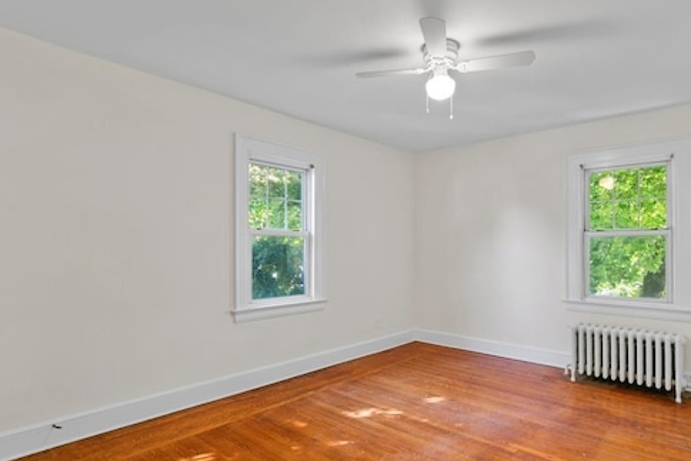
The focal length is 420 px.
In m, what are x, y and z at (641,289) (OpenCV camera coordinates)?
(2.82, 0.56, 3.91)

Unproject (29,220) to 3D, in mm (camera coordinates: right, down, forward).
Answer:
(-1939, -58, 2653)

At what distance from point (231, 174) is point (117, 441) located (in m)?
2.14

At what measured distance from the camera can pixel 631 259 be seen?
3963mm

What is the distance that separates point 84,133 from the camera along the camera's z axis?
2.89 meters

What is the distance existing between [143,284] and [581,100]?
12.6 ft

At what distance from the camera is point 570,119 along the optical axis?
409cm

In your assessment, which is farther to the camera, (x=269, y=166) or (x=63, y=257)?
(x=269, y=166)

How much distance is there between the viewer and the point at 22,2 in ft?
7.53

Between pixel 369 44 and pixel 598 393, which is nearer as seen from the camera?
pixel 369 44

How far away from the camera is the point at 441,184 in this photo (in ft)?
17.7

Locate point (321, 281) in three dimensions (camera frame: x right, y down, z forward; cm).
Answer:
(-24, 54, 443)

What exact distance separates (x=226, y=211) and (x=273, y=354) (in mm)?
1403

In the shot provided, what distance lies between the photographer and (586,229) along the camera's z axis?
13.9ft

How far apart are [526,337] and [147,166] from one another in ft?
13.4

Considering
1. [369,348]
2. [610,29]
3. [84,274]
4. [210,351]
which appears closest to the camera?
[610,29]

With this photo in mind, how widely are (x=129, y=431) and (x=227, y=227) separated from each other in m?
1.66

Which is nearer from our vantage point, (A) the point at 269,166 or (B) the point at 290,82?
(B) the point at 290,82

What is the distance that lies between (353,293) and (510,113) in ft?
8.17

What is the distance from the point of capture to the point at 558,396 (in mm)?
3500

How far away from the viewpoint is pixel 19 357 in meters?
2.59

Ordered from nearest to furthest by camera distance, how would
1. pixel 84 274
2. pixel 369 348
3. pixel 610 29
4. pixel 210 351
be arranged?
pixel 610 29, pixel 84 274, pixel 210 351, pixel 369 348

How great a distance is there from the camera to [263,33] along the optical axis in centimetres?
255
